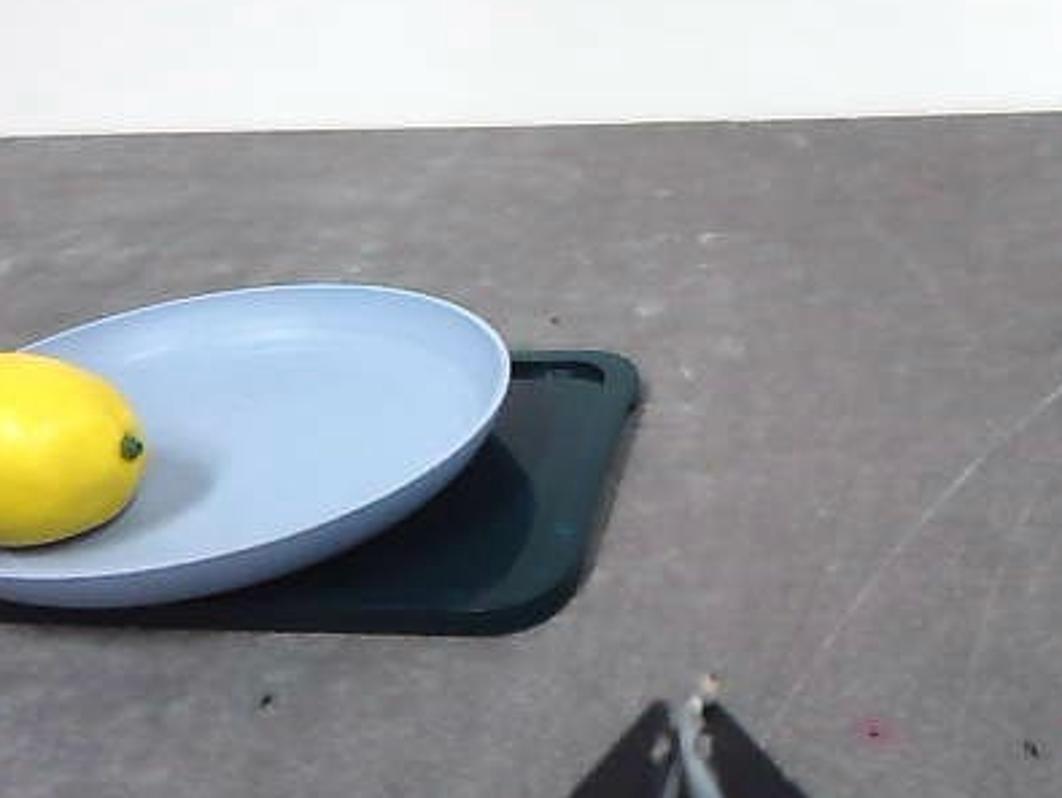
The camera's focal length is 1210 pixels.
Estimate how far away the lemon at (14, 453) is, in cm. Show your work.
Physical span ≈ 5.7 cm
Opposite edges: (14, 354), (14, 545)
Span in the image = 545 - 354 = 191 px
Depth = focal length * physical span / span in the image = 1210 * 5.7 / 191 = 36.1 cm
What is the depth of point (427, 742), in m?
0.307
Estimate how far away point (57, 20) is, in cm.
75.9
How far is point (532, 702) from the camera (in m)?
0.317
